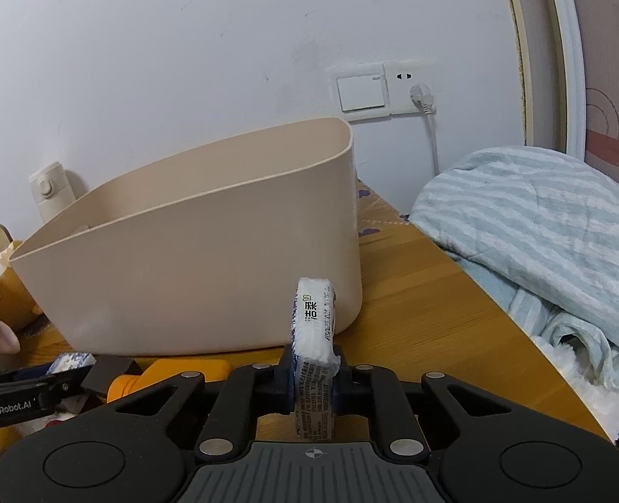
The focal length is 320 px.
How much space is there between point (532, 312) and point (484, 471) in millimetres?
268

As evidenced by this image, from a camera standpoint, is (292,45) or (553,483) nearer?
(553,483)

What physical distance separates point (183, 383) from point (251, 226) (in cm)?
8.8

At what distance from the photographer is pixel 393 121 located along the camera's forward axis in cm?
47.9

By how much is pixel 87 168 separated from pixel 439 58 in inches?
23.64

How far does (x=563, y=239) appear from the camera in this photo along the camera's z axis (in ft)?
0.77

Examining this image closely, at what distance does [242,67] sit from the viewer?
40.3cm

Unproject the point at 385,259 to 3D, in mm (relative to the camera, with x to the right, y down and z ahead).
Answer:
(68, 7, 283)

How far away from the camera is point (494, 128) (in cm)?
51.4

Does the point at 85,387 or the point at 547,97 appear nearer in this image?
the point at 85,387

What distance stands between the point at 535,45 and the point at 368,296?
62.4 centimetres

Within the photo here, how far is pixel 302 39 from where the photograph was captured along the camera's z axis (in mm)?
399

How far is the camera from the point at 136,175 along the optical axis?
0.34 meters

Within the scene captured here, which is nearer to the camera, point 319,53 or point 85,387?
point 85,387

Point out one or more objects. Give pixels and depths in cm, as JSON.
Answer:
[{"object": "plug", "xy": [419, 92], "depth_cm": 44.2}, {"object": "striped blue blanket", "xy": [553, 252], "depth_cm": 23.5}]

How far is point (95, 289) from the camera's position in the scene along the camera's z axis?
175 mm

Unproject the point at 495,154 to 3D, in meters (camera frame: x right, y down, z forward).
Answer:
(0.249, -0.135, 0.368)

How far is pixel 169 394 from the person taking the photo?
0.08 meters
